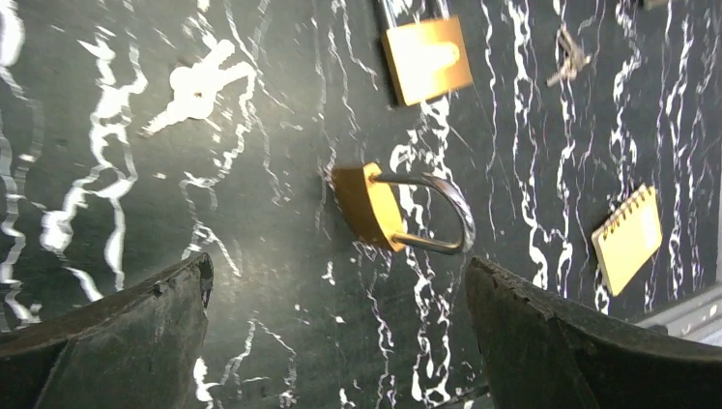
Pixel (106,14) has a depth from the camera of 21.1cm.
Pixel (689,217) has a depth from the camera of 54.7cm.
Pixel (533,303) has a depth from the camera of 9.9cm.
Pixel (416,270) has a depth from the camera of 32.5cm.
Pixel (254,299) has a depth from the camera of 26.2cm.
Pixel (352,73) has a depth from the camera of 28.6cm.
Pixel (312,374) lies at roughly 28.6cm from the camera.
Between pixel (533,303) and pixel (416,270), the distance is 22.8cm.
